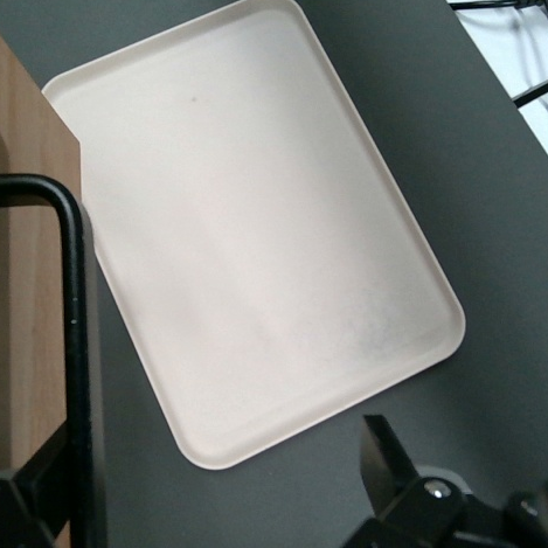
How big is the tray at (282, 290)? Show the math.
Real span ≈ 38.9 cm
Edges: (151, 39), (337, 411)
Apparent span = √((337 - 151)² + (411 - 39)²) = 416 px
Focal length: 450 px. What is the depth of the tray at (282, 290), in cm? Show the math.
Distance = focal length × real span / apparent span = 450 × 38.9 / 416 = 42.1 cm
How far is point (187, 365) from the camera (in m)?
0.39
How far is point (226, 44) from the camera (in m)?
0.44
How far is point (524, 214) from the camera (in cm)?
41.9
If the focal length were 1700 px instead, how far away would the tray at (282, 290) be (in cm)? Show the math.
Distance = focal length × real span / apparent span = 1700 × 38.9 / 416 = 159.0 cm
